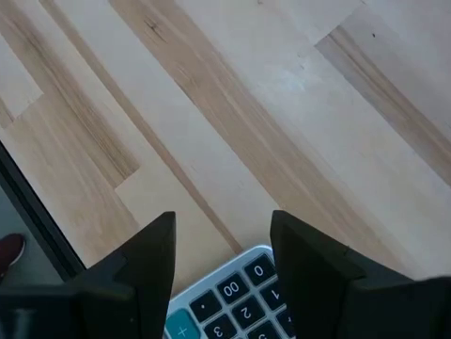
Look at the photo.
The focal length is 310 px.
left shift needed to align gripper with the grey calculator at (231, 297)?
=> no
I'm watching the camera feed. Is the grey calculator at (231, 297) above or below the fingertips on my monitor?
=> below
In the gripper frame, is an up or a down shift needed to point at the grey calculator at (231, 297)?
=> down
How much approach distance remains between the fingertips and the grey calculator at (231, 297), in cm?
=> 5.8 centimeters
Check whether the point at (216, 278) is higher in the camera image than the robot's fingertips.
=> no
